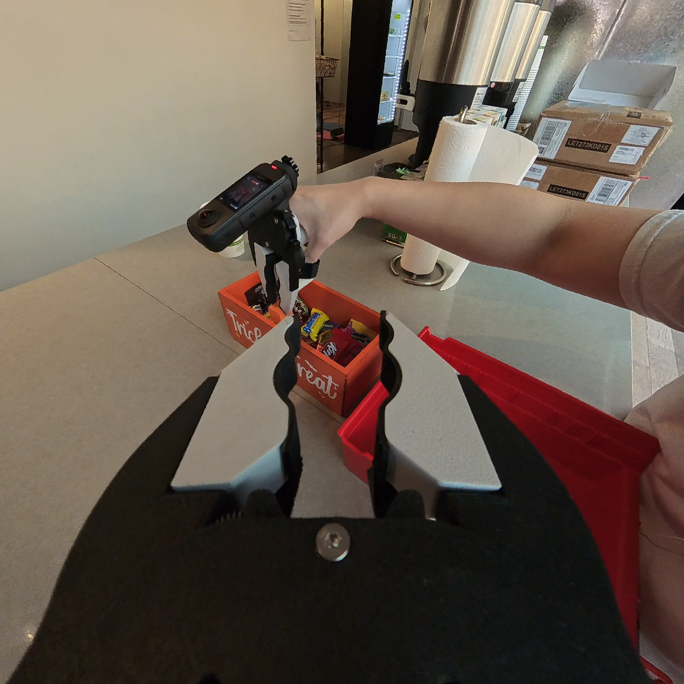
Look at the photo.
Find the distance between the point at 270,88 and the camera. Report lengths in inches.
90.1

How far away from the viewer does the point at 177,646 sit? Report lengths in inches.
1.6

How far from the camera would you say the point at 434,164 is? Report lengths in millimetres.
523

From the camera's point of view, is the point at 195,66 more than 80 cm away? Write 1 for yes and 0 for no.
1

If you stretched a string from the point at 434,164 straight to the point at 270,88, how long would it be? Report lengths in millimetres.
2559

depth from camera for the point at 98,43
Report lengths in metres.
1.452

